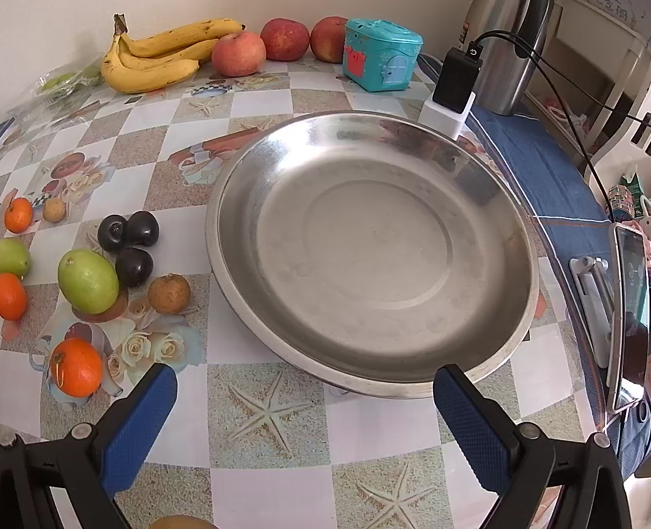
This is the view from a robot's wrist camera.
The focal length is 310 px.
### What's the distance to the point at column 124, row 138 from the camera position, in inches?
That's 10.2 inches.

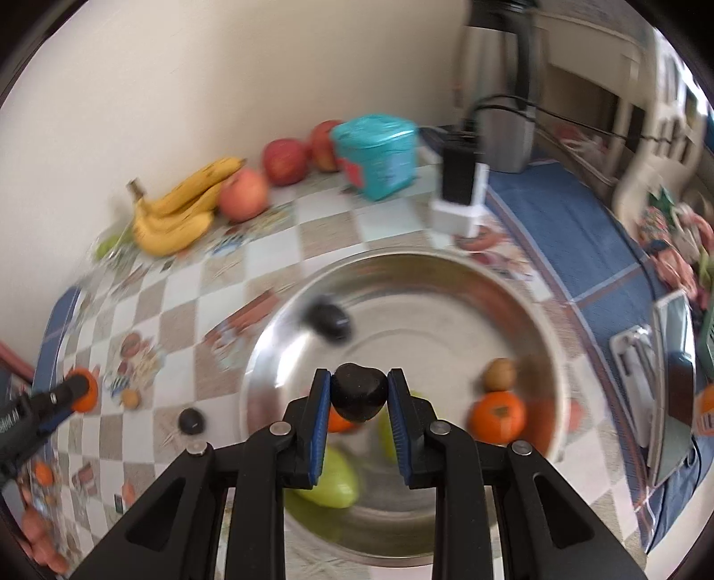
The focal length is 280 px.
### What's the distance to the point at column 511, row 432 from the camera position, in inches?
That's 5.4 inches.

